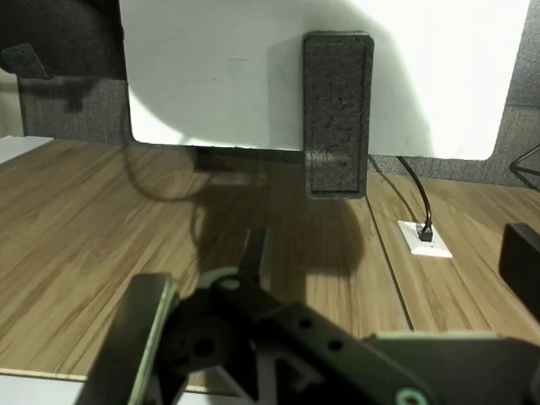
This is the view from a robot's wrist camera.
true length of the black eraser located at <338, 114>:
12.8 centimeters.
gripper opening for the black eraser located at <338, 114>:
5.1 centimeters.
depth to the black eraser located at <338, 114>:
32.9 centimeters.
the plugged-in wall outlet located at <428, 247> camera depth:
90.8 centimeters.
